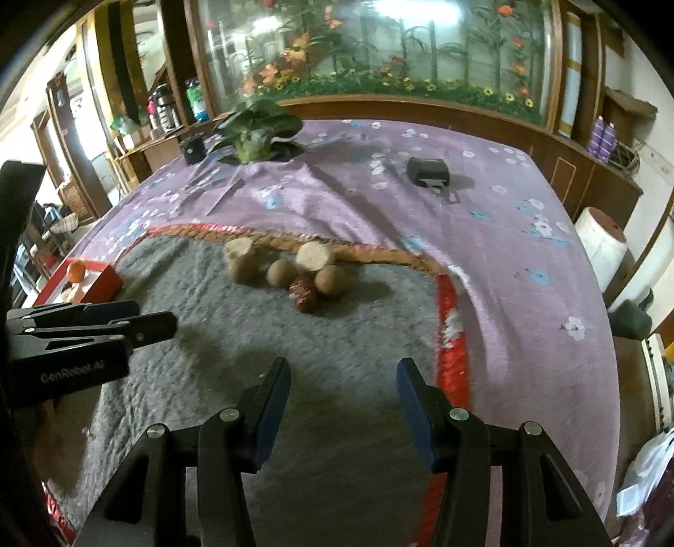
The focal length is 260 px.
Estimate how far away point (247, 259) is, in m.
0.20
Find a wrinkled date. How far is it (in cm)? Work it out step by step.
Pixel: (303, 291)
Edges: (295, 278), (311, 311)
Span in pixels = sqrt((311 - 295)^2 + (311 - 278)^2) = 37 px
Real span ≈ 2.5 cm
Distance = focal length * real span / span in pixels = 260 * 2.5 / 37 = 17.6 cm
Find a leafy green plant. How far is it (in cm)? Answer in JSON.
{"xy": [251, 128], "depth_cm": 32.4}
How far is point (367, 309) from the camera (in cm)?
17.6
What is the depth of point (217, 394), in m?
0.15
